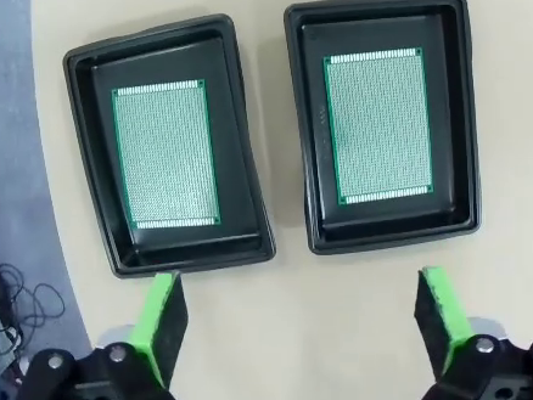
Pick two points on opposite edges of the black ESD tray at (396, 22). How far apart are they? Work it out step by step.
Actual size ≈ 13.4 cm
Opposite edges: (300, 130), (474, 111)
Size in pixels = √((474 − 300)² + (130 − 111)²) = 175 px
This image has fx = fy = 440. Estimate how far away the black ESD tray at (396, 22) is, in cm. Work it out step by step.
Distance from the camera = focal length × actual size ÷ size in pixels = 440 × 13.4 ÷ 175 = 33.7 cm
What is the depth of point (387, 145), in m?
0.348
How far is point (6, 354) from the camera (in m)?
1.255
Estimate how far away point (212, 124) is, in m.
0.343
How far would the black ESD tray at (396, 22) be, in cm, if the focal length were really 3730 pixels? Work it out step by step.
Distance from the camera = focal length × actual size ÷ size in pixels = 3730 × 13.4 ÷ 175 = 285.6 cm
